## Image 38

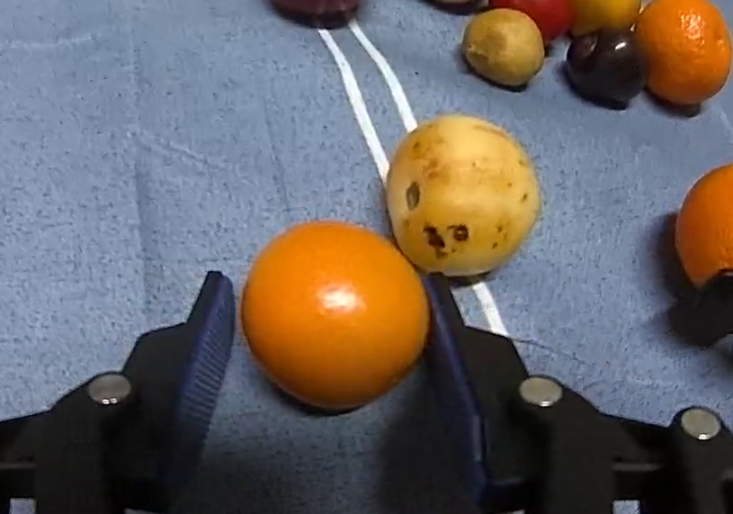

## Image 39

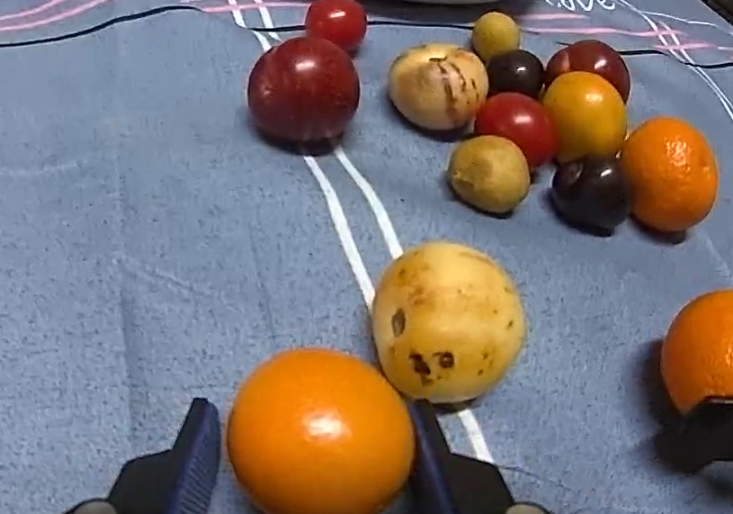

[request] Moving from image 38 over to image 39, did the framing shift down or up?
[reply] up
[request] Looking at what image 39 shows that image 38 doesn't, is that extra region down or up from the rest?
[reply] up
